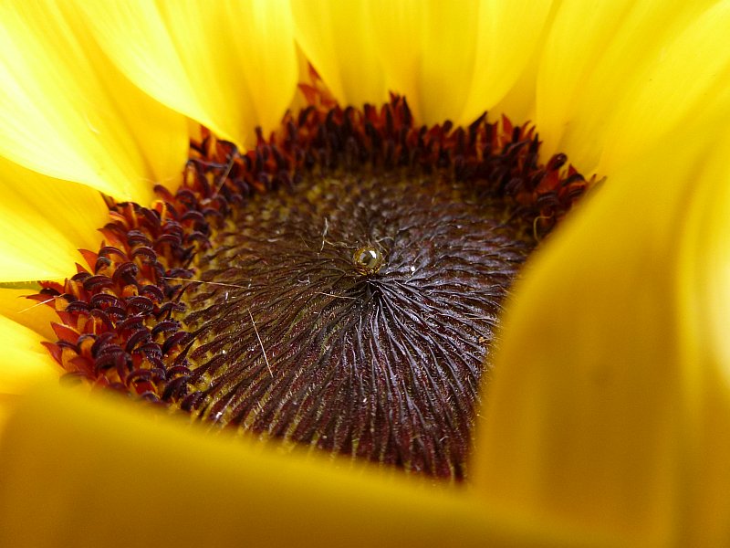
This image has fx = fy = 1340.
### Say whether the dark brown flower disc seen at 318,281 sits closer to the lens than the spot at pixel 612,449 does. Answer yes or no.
No.

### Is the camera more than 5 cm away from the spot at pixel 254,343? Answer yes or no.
Yes.

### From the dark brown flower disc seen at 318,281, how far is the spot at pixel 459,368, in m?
0.016 m.

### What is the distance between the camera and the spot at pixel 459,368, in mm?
113 mm.

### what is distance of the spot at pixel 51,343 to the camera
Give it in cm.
11.1 cm.

